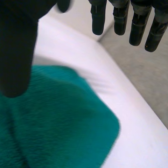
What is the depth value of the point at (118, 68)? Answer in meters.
Depth: 0.762 m.
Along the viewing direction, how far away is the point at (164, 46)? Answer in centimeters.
Estimated at 62.8 cm.
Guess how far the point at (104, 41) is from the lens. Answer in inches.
About 35.7 in.
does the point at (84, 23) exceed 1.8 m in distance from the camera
No
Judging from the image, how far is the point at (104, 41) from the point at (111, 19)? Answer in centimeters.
The distance is about 14.1 cm.
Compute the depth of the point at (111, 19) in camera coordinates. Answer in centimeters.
That's 84.4 cm.
